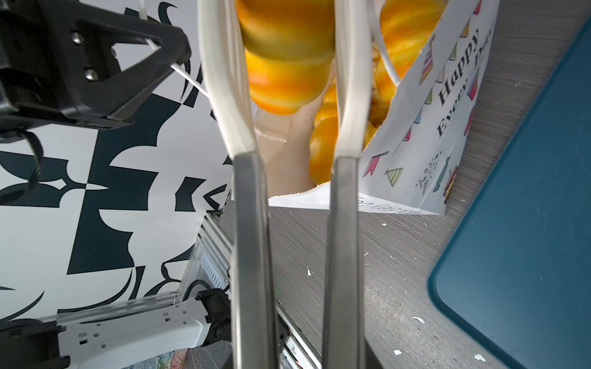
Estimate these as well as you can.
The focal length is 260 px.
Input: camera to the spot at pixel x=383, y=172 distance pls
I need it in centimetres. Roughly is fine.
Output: 18
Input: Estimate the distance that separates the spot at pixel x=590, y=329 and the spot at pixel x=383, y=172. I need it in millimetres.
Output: 282
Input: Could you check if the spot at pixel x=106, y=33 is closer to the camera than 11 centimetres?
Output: No
